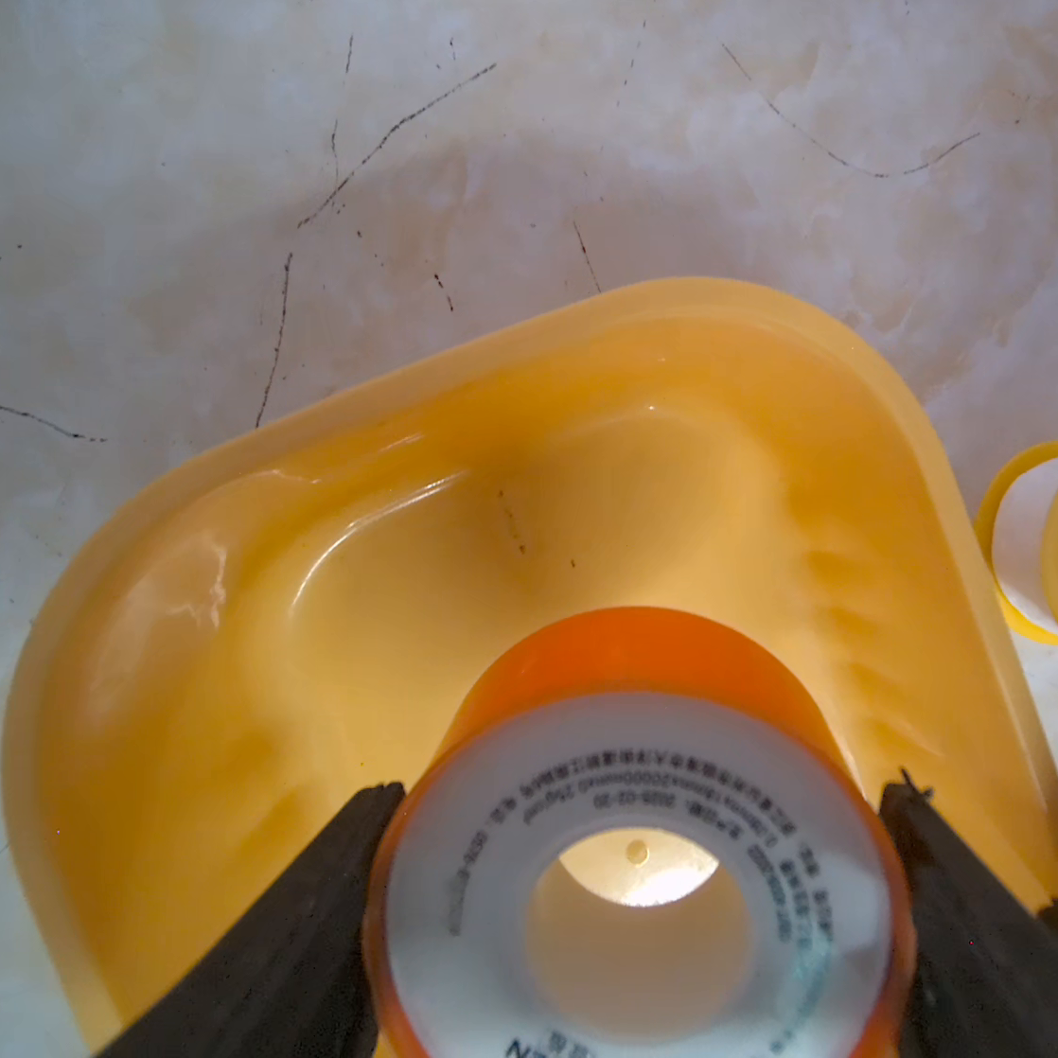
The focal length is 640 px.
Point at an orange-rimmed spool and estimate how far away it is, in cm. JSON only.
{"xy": [635, 724], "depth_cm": 7.1}
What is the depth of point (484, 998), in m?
0.08
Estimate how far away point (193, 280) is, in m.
0.15
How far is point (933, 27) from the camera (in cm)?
17.7
